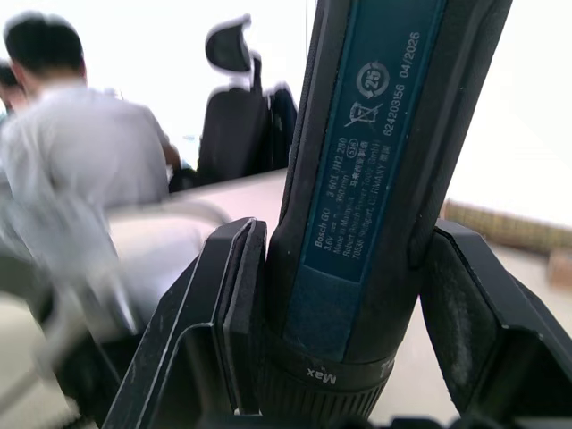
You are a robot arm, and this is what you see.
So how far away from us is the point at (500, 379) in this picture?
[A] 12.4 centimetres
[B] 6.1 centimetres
B
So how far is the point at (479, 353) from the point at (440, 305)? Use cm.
1.5 centimetres
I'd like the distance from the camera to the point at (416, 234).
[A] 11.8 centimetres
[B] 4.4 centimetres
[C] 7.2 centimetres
C
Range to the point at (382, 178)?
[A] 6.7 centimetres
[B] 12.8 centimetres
A
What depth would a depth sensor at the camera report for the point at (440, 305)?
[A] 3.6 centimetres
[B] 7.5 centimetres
B
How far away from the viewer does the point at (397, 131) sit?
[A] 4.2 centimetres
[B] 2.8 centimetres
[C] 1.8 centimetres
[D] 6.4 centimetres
D
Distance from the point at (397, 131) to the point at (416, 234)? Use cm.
2.2 centimetres
